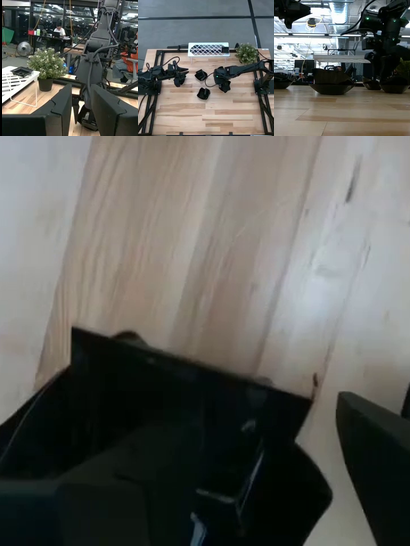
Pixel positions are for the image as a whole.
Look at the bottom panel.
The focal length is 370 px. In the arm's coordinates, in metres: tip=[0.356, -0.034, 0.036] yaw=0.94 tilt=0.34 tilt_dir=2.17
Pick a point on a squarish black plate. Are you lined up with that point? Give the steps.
Squarish black plate: pixel (126, 389)
Spot straight below the gripper: (268, 402)
Error right in the image ≈ -0.042 m
Error up in the image ≈ 0.005 m
Image right, in the arm's axes = (cos(yaw), sin(yaw)) = (cos(0.94), sin(0.94)) = (0.590, 0.808)
Image up, in the arm's axes = (-sin(yaw), cos(yaw)) = (-0.808, 0.590)
Move = error right × image right + error up × image up = -0.042 × (0.590, 0.808) + 0.005 × (-0.808, 0.590) = (-0.029, -0.031) m
New position = tip + move = (0.356, -0.034) + (-0.029, -0.031) = (0.327, -0.065) m
Distance to move = √((-0.029)² + (-0.031)²) = 0.042 m
Lined up (within 0.02 m)? 0.042 ≥ 0.02, so no
